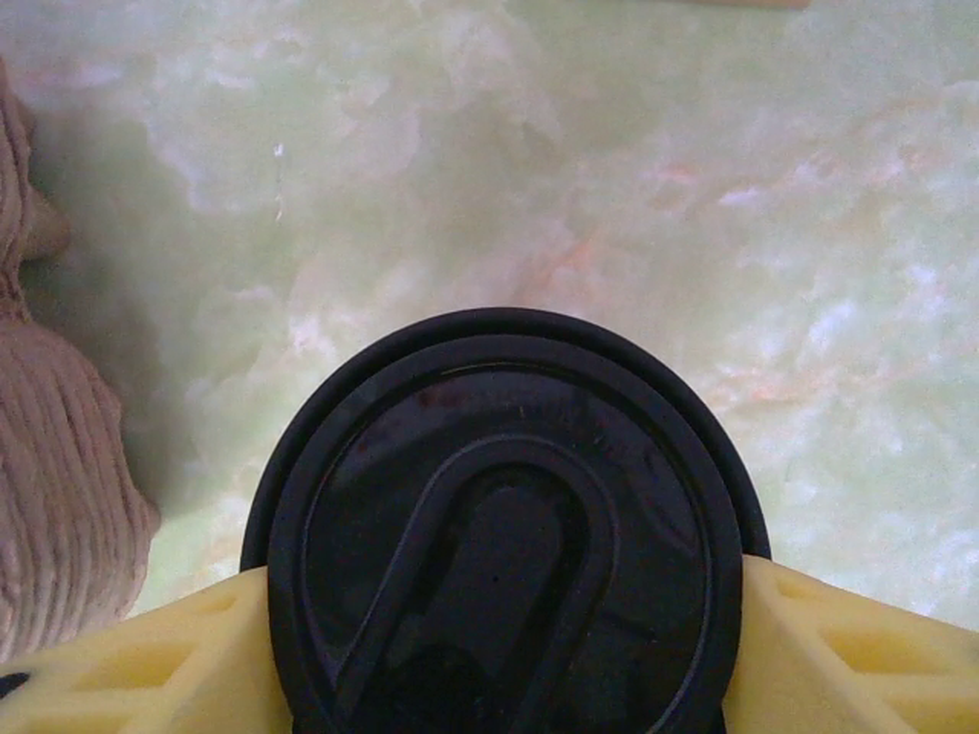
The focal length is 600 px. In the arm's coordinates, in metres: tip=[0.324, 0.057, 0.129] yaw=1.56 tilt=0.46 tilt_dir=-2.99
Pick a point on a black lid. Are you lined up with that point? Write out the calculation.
Black lid: pixel (505, 519)
Where the gripper would land: (505, 601)
Gap right in the picture ≈ 0.002 m
Gap up in the picture ≈ 0.014 m
Picture right, in the arm's axes = (cos(yaw), sin(yaw)) = (cos(1.56), sin(1.56)) = (0.011, 1.000)
Picture up, in the arm's axes = (-sin(yaw), cos(yaw)) = (-1.000, 0.011)
Move = gap right × picture right + gap up × picture up = 0.002 × (0.011, 1.000) + 0.014 × (-1.000, 0.011) = (-0.014, 0.002) m
New position = tip + move = (0.324, 0.057) + (-0.014, 0.002) = (0.310, 0.059) m
Distance to move = √((-0.014)² + 0.002²) = 0.014 m
Lined up (within 0.02 m)? 0.014 < 0.02, so yes
